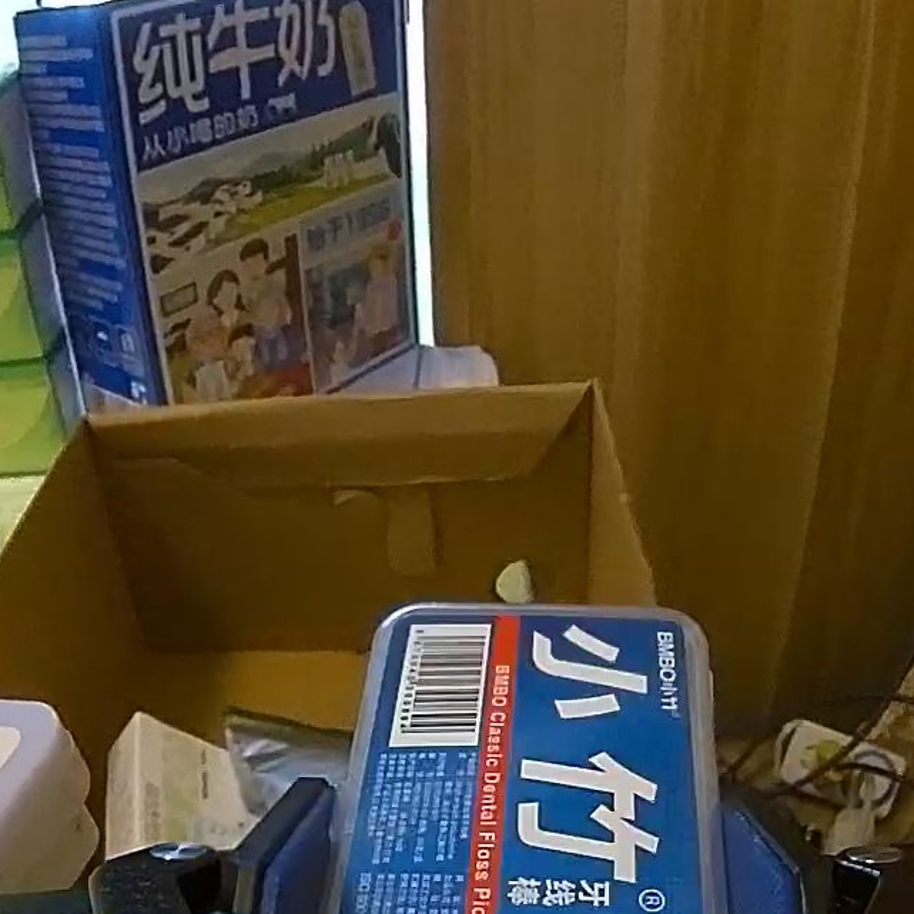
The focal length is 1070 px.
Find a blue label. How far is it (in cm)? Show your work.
Pixel: (522, 867)
Opposite edges: (354, 818), (701, 830)
Size in pixels = sqrt((701 - 354)**2 + (830 - 818)**2) = 347 px
Real size ~ 4.2 cm
Distance from the camera = focal length * real size / size in pixels = 1070 * 4.2 / 347 = 13.0 cm
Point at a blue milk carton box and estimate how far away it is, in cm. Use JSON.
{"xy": [221, 133], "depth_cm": 53.2}
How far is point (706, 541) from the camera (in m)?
0.864
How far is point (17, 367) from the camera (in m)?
0.566
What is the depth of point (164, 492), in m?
0.425
